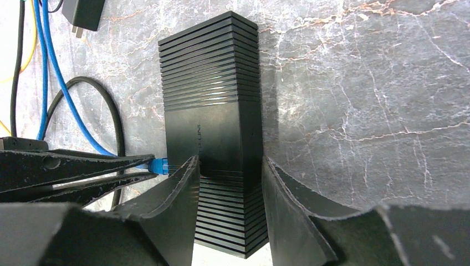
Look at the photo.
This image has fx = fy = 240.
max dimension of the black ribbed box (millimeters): 139
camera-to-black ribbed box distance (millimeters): 143
